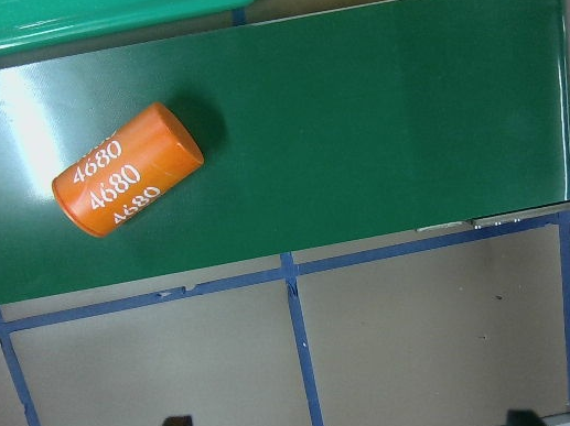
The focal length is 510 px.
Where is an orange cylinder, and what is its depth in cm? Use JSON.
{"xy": [150, 154], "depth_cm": 30.8}
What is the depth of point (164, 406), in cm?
44.9
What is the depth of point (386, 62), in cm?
32.7
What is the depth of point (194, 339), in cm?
43.5
